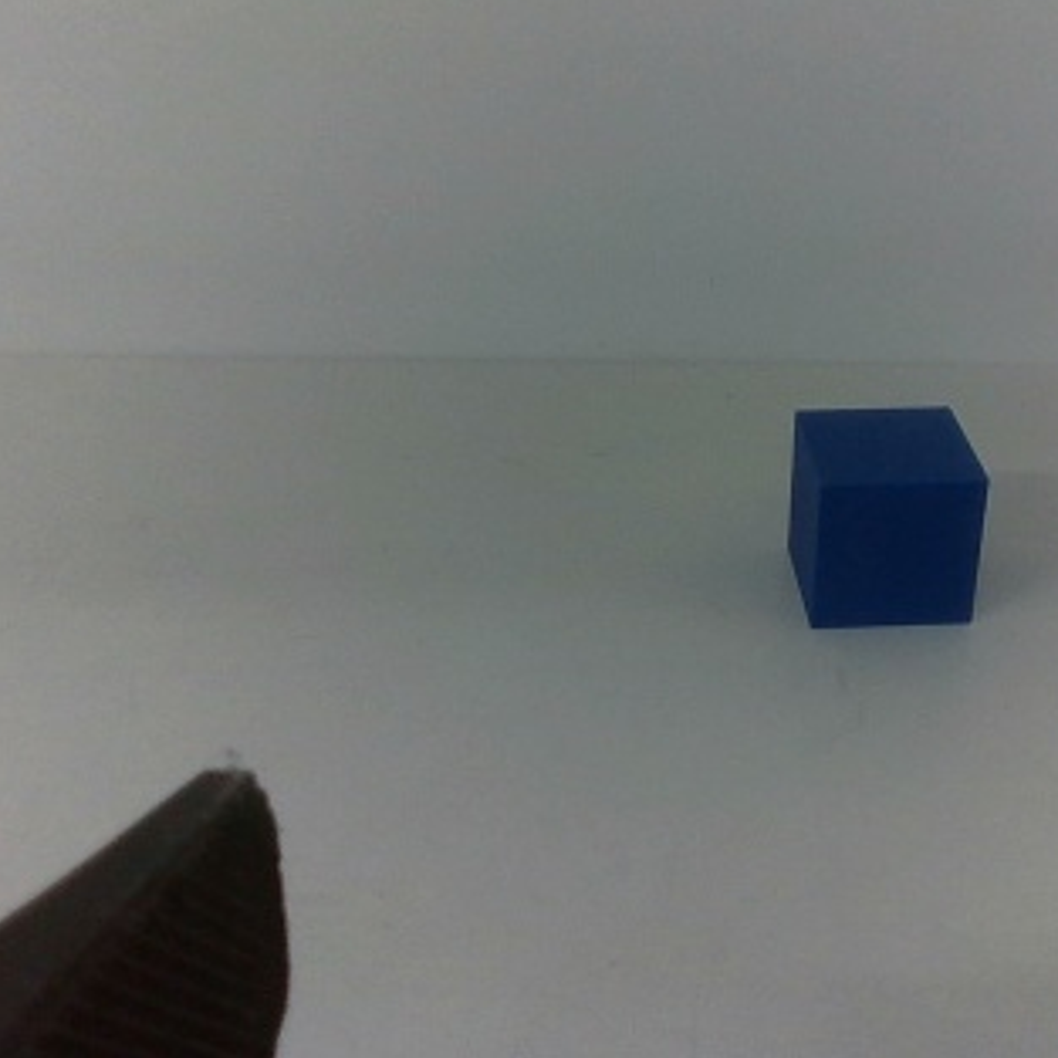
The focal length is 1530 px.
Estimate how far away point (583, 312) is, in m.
0.65
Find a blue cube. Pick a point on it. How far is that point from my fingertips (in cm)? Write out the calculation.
Where the fingertips would meet: pixel (755, 883), depth ≈ 11.9 cm
Blue cube: pixel (890, 481), depth ≈ 44.8 cm
Forward = object depth - fingertip depth = 44.8 - 11.9 = 32.9 cm
Right of the fingertips ≈ 5.8 cm
Down from the fingertips ≈ -3.0 cm
Total distance = sqrt(forward^2 + right^2 + down^2) = sqrt(32.9^2 + 5.8^2 + (-3.0)^2) = 33.5 cm
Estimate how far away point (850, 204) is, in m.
0.63
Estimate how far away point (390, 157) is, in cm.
61.6
